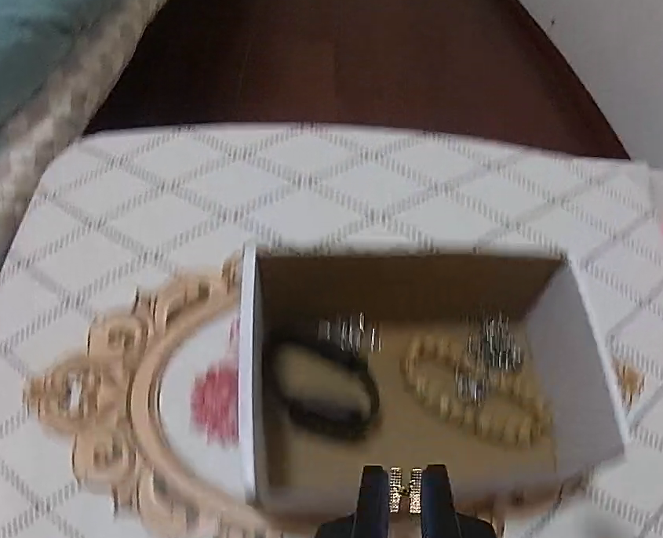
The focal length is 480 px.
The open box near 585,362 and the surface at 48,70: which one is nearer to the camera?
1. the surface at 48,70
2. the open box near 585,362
2. the open box near 585,362
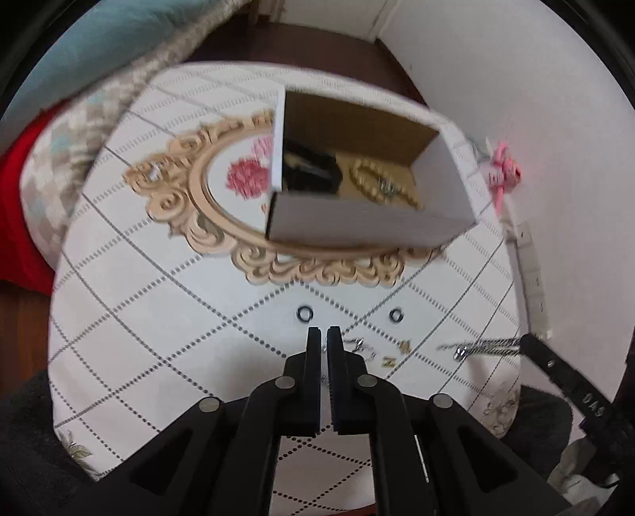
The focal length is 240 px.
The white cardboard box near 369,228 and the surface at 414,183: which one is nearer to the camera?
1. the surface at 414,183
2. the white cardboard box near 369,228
2. the white cardboard box near 369,228
